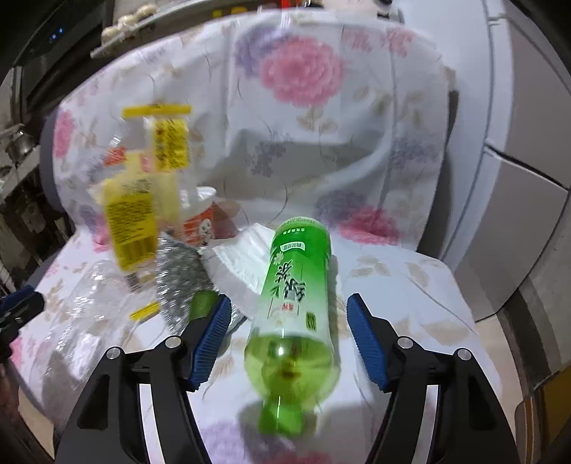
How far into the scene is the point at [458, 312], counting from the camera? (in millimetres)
about 183 millimetres

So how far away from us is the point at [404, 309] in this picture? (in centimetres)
about 20.1 centimetres

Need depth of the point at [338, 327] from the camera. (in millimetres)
about 198 millimetres

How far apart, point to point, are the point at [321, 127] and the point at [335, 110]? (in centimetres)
about 2.9 centimetres

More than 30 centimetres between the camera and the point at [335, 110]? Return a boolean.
false

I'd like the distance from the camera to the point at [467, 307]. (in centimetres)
about 18.9 centimetres

